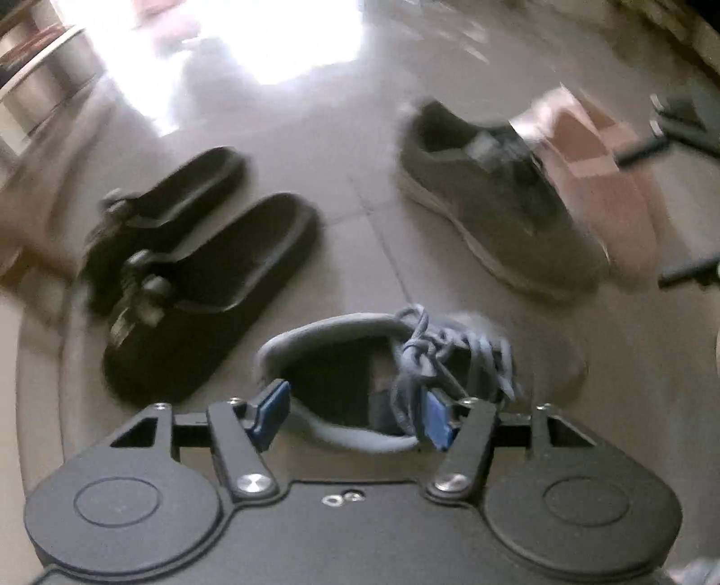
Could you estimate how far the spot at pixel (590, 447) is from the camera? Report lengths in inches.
2.6 in or so.
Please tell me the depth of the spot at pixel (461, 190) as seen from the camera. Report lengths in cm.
26.9 cm.
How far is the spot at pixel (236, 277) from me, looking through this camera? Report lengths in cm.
Its depth is about 29.4 cm.
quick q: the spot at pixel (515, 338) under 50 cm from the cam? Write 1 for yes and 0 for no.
1
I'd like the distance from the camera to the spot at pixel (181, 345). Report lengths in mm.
Around 245 mm.
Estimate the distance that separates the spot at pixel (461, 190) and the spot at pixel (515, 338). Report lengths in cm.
About 13.6 cm, straight-line.
